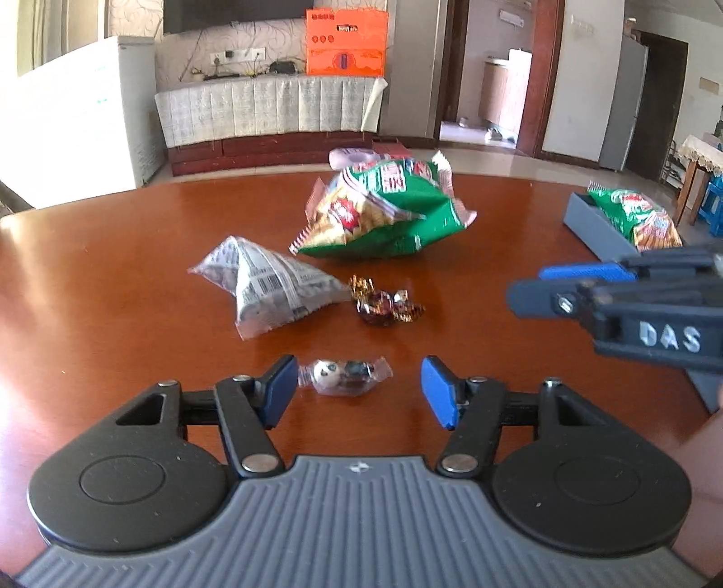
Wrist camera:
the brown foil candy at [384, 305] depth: 20.9 cm.
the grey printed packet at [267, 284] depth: 19.1 cm.
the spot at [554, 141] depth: 236.9 cm.
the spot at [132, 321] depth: 20.2 cm.
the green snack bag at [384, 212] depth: 24.2 cm.
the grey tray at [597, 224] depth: 30.4 cm.
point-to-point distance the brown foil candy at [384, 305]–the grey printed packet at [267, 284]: 7.3 cm.
